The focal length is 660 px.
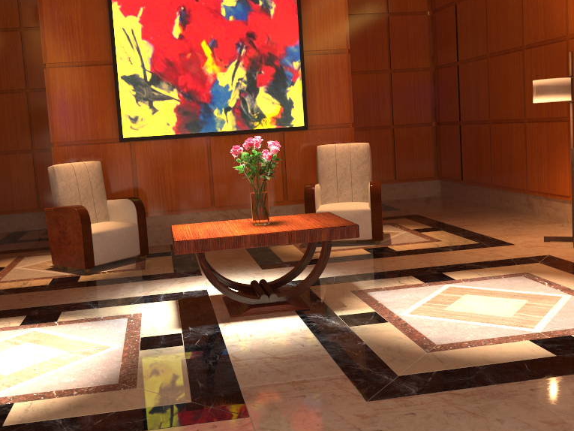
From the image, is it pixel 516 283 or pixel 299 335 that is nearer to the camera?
pixel 299 335

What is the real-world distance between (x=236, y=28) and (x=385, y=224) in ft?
8.94

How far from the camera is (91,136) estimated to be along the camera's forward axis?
22.2 ft

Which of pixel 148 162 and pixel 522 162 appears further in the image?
pixel 522 162

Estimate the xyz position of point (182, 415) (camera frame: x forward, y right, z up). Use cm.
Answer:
(282, -44, -84)

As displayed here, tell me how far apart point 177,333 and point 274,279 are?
1366 mm

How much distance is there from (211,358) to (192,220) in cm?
375

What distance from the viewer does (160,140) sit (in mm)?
6923

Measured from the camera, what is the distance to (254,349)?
11.8 ft

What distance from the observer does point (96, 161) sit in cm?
682

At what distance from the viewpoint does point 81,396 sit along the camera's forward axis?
3.08 meters

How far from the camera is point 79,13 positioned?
661 cm

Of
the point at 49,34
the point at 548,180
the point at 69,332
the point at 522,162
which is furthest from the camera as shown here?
the point at 522,162

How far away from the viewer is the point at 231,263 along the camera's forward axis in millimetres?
5937

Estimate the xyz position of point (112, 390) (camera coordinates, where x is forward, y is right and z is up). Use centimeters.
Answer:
(314, -83, -82)

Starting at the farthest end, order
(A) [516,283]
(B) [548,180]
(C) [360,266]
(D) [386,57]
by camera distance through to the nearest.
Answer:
(D) [386,57] > (B) [548,180] > (C) [360,266] > (A) [516,283]

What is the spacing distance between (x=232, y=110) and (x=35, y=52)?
11.0ft

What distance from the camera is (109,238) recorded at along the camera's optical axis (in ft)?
19.7

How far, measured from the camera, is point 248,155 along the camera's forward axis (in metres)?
4.39

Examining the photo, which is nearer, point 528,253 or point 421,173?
point 528,253

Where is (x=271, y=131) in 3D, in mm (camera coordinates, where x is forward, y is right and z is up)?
(7070, -161, 902)

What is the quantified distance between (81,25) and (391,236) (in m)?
3.82

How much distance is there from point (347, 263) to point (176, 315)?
1.79 meters
